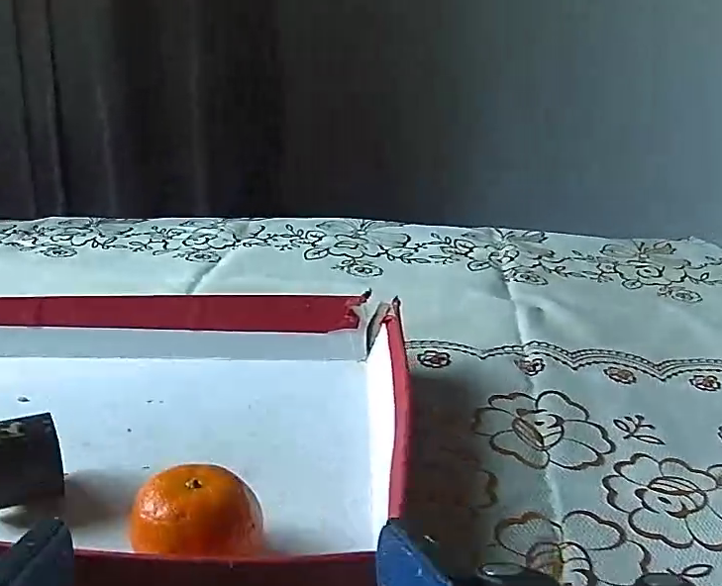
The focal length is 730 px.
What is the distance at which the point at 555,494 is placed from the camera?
0.28m

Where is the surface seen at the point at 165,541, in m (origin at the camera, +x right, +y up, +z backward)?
(-0.058, -0.075, -0.209)

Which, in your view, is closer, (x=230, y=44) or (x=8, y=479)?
(x=8, y=479)

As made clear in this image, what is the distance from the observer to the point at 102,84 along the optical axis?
0.96 meters

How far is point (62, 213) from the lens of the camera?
0.96 meters

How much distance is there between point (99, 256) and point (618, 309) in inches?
14.77

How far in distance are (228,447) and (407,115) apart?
99.7cm

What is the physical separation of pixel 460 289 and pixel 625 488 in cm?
22.3

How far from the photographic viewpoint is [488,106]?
1150 mm

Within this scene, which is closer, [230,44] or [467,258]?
[467,258]

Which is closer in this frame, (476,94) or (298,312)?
(298,312)

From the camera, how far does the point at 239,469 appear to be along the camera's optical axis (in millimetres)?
291

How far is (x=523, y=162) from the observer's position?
3.772 ft

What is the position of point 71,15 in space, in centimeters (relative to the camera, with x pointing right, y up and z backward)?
(-37.7, 38.7, -90.5)

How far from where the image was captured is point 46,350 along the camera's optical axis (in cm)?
36.7

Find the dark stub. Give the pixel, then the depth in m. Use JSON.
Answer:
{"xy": [16, 461], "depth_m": 0.248}

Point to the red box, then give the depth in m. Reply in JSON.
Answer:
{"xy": [234, 578], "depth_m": 0.197}

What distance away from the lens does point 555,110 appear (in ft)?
3.60

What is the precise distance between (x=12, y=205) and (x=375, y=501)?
0.79 m
